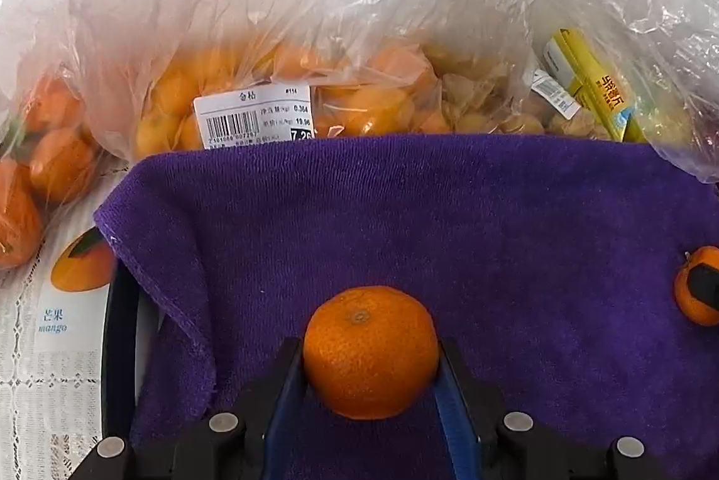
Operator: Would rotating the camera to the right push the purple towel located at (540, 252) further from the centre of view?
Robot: no
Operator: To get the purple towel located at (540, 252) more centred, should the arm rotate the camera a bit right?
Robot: yes
